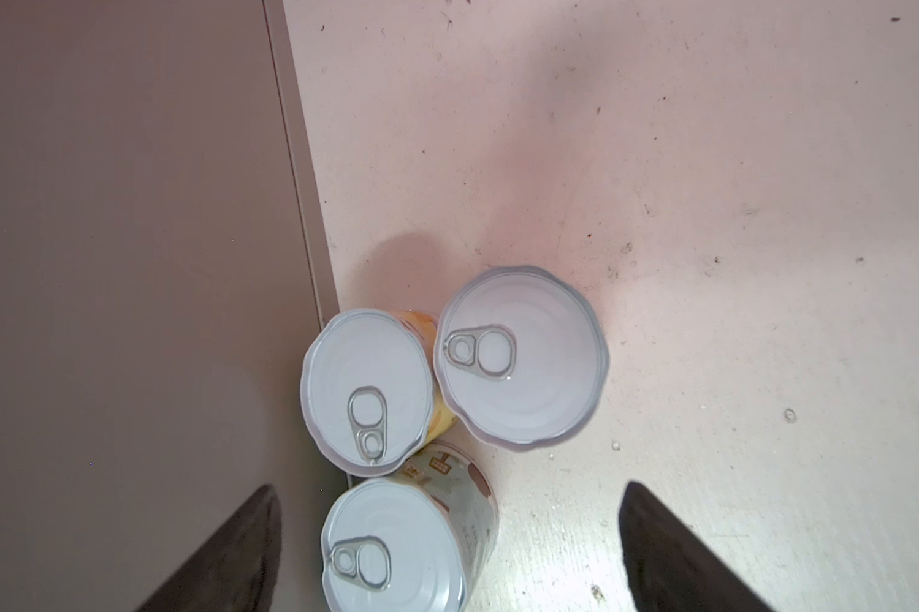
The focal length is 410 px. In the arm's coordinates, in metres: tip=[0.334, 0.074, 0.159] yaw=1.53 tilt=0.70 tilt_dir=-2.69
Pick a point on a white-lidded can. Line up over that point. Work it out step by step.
White-lidded can: at (522, 356)
Where the gripper would land: (515, 425)
Offset right in the image ~ 0.004 m
Offset up in the image ~ 0.027 m
Image right, in the arm's axes = (cos(yaw), sin(yaw)) = (cos(1.53), sin(1.53)) = (0.041, 0.999)
Image up, in the arm's axes = (-sin(yaw), cos(yaw)) = (-0.999, 0.041)
Move = offset right * image right + offset up * image up = 0.004 * (0.041, 0.999) + 0.027 * (-0.999, 0.041) = (-0.027, 0.005) m
Goal = tip + move = (0.334, 0.074) + (-0.027, 0.005) = (0.307, 0.079) m
Distance to move = sqrt((-0.027)**2 + 0.005**2) = 0.027 m
Lined up already (within 0.02 m)? 0.027 >= 0.02, so no
